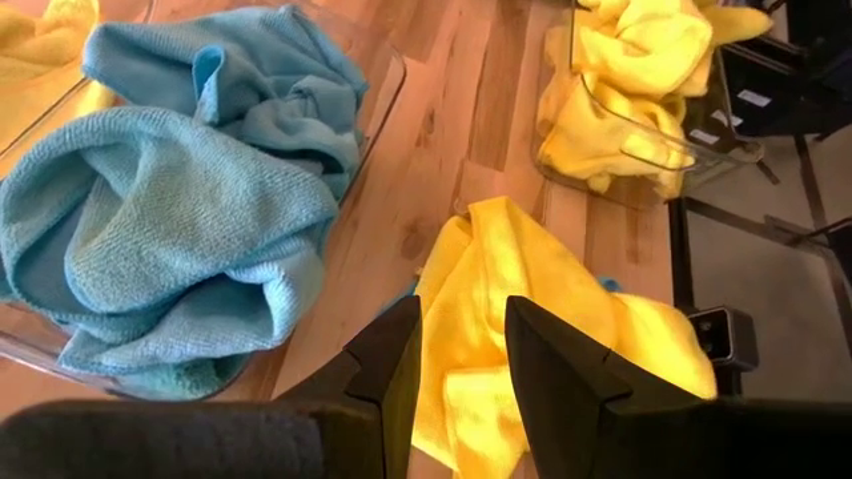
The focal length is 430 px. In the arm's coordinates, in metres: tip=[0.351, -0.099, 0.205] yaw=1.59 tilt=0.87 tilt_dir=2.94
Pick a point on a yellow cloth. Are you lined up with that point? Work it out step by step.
Yellow cloth: at (498, 258)
Where the gripper would land if it went straight down: (366, 415)
Offset right in the picture ~ 0.088 m
Offset up in the picture ~ 0.109 m
Picture right, in the arm's axes = (cos(yaw), sin(yaw)) = (cos(1.59), sin(1.59)) = (-0.019, 1.000)
Picture up, in the arm's axes = (-sin(yaw), cos(yaw)) = (-1.000, -0.019)
Move = offset right * picture right + offset up * picture up = 0.088 * (-0.019, 1.000) + 0.109 * (-1.000, -0.019) = (-0.111, 0.086) m
Target = tip + move = (0.351, -0.099) + (-0.111, 0.086) = (0.240, -0.013) m
Length of the move = sqrt((-0.111)**2 + 0.086**2) = 0.140 m
Lined up (within 0.02 m)? 0.140 >= 0.02, so no
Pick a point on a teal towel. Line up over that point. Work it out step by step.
Teal towel: at (169, 198)
Where the gripper would land if it went straight down: (366, 415)
Offset right in the picture ~ -0.110 m
Offset up in the picture ~ 0.073 m
Picture right, in the arm's axes = (cos(yaw), sin(yaw)) = (cos(1.59), sin(1.59)) = (-0.019, 1.000)
Picture up, in the arm's axes = (-sin(yaw), cos(yaw)) = (-1.000, -0.019)
Move = offset right * picture right + offset up * picture up = -0.110 * (-0.019, 1.000) + 0.073 * (-1.000, -0.019) = (-0.071, -0.111) m
Target = tip + move = (0.351, -0.099) + (-0.071, -0.111) = (0.280, -0.210) m
Length of the move = sqrt((-0.071)**2 + (-0.111)**2) = 0.132 m
Lined up before the move (within 0.02 m)? 0.132 >= 0.02, so no
